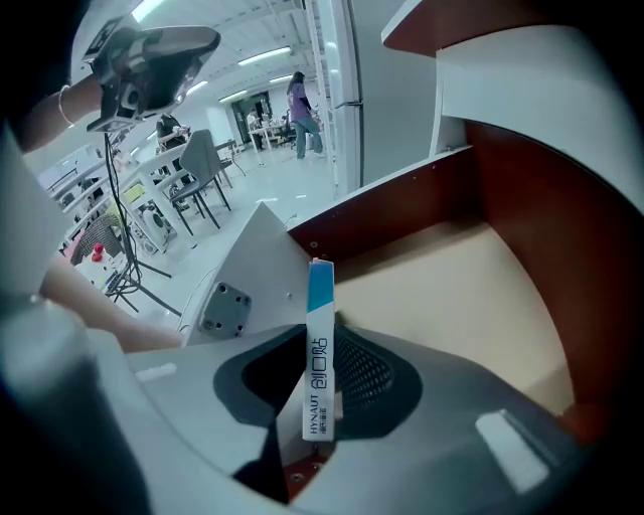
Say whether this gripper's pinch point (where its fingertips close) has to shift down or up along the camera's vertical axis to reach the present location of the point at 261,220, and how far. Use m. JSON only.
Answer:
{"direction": "up", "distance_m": 0.093}

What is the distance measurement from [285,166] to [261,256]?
8.344 ft

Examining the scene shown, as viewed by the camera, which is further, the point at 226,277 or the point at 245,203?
the point at 245,203

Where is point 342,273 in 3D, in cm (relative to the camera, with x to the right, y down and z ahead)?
(3.2, 3.2, 24.6)

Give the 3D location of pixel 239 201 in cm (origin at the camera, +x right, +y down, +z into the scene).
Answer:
(-93.3, -58.3, 154.3)

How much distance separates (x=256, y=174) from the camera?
7.118 ft

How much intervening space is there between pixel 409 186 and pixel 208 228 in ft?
5.33

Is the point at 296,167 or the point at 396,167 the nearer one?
the point at 396,167

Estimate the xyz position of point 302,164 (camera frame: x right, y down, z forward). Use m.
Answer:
(-0.317, -1.382, 2.155)

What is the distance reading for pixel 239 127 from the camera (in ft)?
11.79

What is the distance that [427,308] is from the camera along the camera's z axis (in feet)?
0.48

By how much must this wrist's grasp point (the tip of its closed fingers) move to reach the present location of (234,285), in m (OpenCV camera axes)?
(-0.068, -0.026, 0.012)

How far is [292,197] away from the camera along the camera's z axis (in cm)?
140.5

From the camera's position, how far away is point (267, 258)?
166mm

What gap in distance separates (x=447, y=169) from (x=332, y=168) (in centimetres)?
97.4

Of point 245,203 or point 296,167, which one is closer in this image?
point 245,203

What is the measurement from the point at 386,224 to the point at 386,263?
5.5 centimetres

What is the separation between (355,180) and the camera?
0.52m

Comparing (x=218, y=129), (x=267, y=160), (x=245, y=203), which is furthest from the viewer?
(x=218, y=129)

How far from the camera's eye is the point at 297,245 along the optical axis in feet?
0.77

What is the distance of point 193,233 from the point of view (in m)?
1.23

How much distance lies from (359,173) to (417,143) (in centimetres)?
23.3

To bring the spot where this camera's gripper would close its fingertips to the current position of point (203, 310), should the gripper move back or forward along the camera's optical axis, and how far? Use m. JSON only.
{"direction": "back", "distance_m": 0.020}

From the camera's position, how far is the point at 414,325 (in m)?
0.14

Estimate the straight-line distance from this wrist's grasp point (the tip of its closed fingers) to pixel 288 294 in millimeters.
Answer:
79

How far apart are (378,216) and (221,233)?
4.411 feet

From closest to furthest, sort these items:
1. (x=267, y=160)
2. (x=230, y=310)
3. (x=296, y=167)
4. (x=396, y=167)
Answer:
1. (x=230, y=310)
2. (x=396, y=167)
3. (x=296, y=167)
4. (x=267, y=160)
